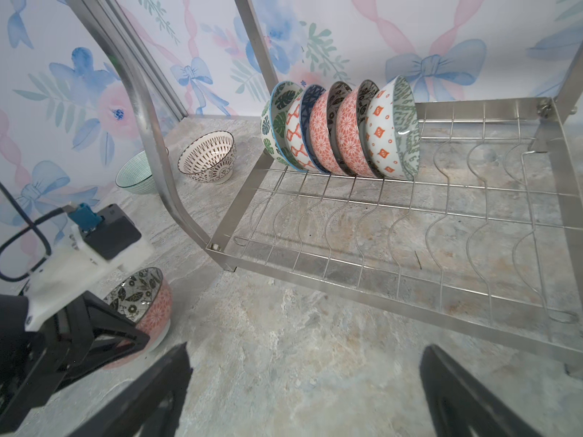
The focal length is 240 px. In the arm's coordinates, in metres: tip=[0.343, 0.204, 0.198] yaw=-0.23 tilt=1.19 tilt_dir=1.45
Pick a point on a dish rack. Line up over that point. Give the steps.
Dish rack: pixel (464, 249)
Going straight down, the gripper lands at: (352, 406)
Error right in the picture ≈ 0.150 m
Error up in the picture ≈ 0.137 m
Picture right, in the arm's axes = (cos(yaw), sin(yaw)) = (cos(-0.23), sin(-0.23)) = (0.974, -0.228)
Picture up, in the arm's axes = (-sin(yaw), cos(yaw)) = (0.228, 0.974)
Move = error right * picture right + error up * picture up = 0.150 * (0.974, -0.228) + 0.137 * (0.228, 0.974) = (0.177, 0.099) m
Goal = tip + move = (0.343, 0.204) + (0.177, 0.099) = (0.520, 0.303) m
Length of the move = sqrt(0.177^2 + 0.099^2) = 0.203 m
Lined up before the move (within 0.02 m)? 0.203 >= 0.02, so no
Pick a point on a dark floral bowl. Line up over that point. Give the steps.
Dark floral bowl: pixel (141, 298)
Going straight down, the gripper lands at: (352, 406)
Error right in the picture ≈ -0.270 m
Error up in the picture ≈ 0.120 m
Picture right, in the arm's axes = (cos(yaw), sin(yaw)) = (cos(-0.23), sin(-0.23)) = (0.974, -0.228)
Picture up, in the arm's axes = (-sin(yaw), cos(yaw)) = (0.228, 0.974)
Move = error right * picture right + error up * picture up = -0.270 * (0.974, -0.228) + 0.120 * (0.228, 0.974) = (-0.236, 0.178) m
Goal = tip + move = (0.343, 0.204) + (-0.236, 0.178) = (0.107, 0.382) m
Length of the move = sqrt((-0.236)^2 + 0.178^2) = 0.296 m
Lined up before the move (within 0.02 m)? 0.296 >= 0.02, so no
